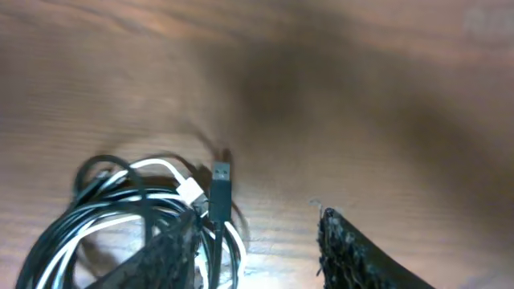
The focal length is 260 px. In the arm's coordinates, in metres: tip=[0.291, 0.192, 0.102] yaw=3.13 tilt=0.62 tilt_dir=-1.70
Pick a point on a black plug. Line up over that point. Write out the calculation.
Black plug: at (220, 184)
Going straight down, the gripper lands at: (243, 213)
Offset right in the picture ≈ -0.017 m
Offset up in the picture ≈ 0.022 m
Picture right, in the arm's axes = (cos(yaw), sin(yaw)) = (cos(3.13), sin(3.13)) = (-1.000, 0.012)
Picture up, in the arm's axes = (-sin(yaw), cos(yaw)) = (-0.012, -1.000)
Move = offset right · picture right + offset up · picture up = -0.017 · (-1.000, 0.012) + 0.022 · (-0.012, -1.000) = (0.017, -0.022) m
Goal = tip + move = (0.291, 0.192) + (0.017, -0.022) = (0.308, 0.170) m
Distance to move = √(0.017² + (-0.022)²) = 0.028 m
Lined up before the move (within 0.02 m)? 0.028 ≥ 0.02, so no
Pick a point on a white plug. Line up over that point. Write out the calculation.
White plug: at (190, 193)
Going straight down, the gripper lands at: (243, 213)
Offset right in the picture ≈ -0.037 m
Offset up in the picture ≈ 0.015 m
Picture right, in the arm's axes = (cos(yaw), sin(yaw)) = (cos(3.13), sin(3.13)) = (-1.000, 0.012)
Picture up, in the arm's axes = (-sin(yaw), cos(yaw)) = (-0.012, -1.000)
Move = offset right · picture right + offset up · picture up = -0.037 · (-1.000, 0.012) + 0.015 · (-0.012, -1.000) = (0.037, -0.015) m
Goal = tip + move = (0.291, 0.192) + (0.037, -0.015) = (0.328, 0.177) m
Distance to move = √(0.037² + (-0.015)²) = 0.040 m
Lined up before the move (within 0.02 m)? 0.040 ≥ 0.02, so no
